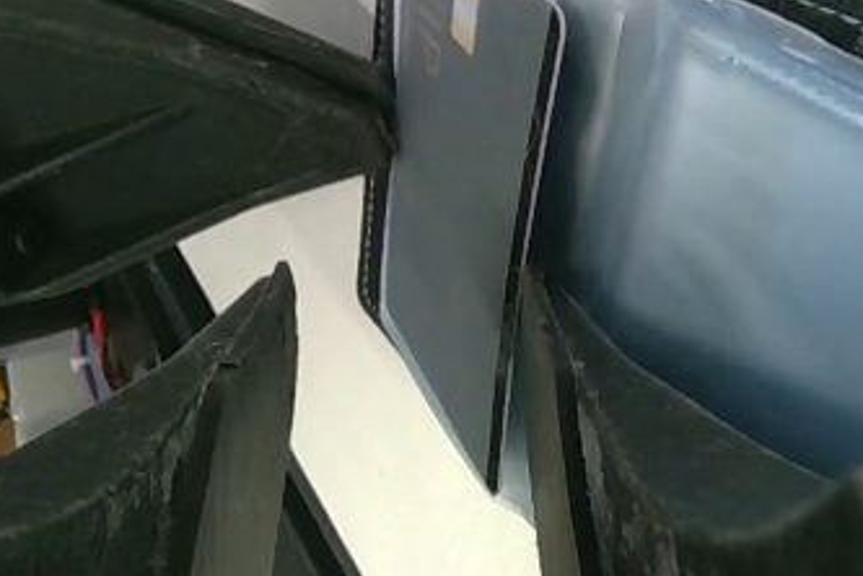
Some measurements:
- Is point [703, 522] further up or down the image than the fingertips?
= Down
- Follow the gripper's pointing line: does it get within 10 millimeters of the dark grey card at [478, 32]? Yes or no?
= No
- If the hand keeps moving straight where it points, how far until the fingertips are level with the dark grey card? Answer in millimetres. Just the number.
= 33
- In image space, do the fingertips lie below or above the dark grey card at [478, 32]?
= Below
